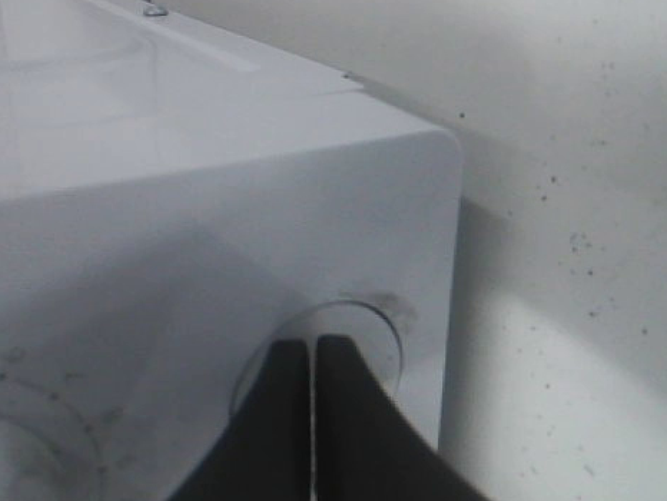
So how far away from us is the spot at <369, 498> in this picture (inches)? Roughly is fine.
3

Out of the spot at <633, 135> and the spot at <195, 483>, which one is the farther away?
spot at <633, 135>

So how far is the spot at <633, 135> from the spot at <195, 483> (inches)? Roughly is fine.
3

I'd like the distance from the camera to the spot at <221, 487>. [inches] Roughly is fine.
3

